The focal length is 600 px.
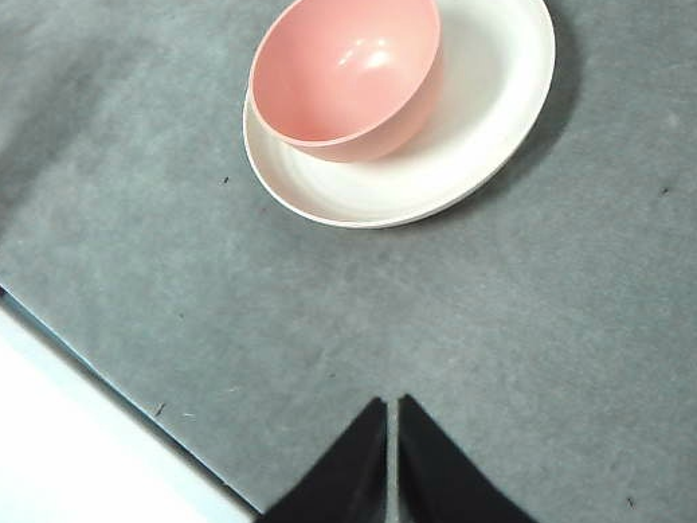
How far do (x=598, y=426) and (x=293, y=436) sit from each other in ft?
0.520

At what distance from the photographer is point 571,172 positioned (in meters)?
0.324

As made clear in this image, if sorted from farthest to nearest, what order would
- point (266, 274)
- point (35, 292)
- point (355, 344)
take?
point (35, 292)
point (266, 274)
point (355, 344)

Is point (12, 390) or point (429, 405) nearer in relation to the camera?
point (429, 405)

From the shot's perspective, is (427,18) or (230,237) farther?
(230,237)

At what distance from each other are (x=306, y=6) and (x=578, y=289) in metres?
0.234

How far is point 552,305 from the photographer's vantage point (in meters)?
0.301

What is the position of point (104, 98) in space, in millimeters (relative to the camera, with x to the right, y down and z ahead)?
(-194, -130, 503)

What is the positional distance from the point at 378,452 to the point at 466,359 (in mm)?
220

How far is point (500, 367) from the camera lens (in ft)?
0.989

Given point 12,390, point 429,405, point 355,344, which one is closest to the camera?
point 429,405

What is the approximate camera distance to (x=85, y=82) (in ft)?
1.705

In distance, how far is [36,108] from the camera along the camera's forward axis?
53.2 cm

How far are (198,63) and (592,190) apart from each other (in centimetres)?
31.3

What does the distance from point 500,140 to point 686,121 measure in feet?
0.315

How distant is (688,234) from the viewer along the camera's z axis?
0.943ft

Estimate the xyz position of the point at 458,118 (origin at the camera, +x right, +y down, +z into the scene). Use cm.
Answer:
(6.6, -8.6, 36.3)

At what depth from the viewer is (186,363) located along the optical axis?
0.378 metres

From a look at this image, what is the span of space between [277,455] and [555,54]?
0.282 m

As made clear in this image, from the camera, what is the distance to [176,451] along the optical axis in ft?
1.173

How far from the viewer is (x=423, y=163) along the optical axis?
0.363 metres

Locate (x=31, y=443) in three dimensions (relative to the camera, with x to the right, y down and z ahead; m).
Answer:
(-0.201, 0.116, 0.400)
